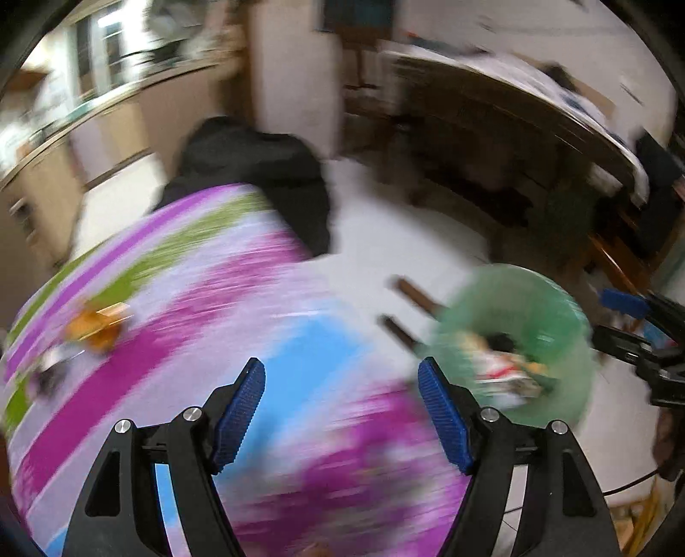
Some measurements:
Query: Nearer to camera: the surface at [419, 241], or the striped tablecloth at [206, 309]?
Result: The striped tablecloth at [206, 309]
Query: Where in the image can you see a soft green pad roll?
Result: Not found
